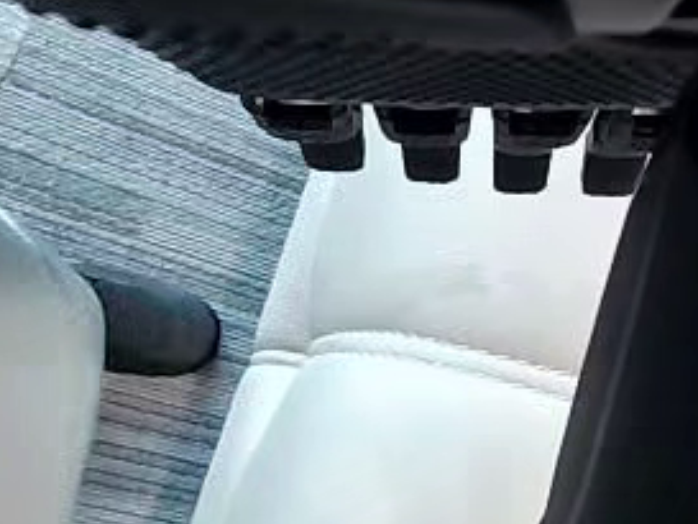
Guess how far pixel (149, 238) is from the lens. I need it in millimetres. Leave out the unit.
648

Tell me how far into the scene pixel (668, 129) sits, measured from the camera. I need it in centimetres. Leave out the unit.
6.1

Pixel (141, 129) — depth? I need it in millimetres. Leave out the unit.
655

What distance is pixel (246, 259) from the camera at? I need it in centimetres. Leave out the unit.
66.3

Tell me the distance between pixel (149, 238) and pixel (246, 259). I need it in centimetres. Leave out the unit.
7.5

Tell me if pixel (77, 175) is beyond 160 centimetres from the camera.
No.

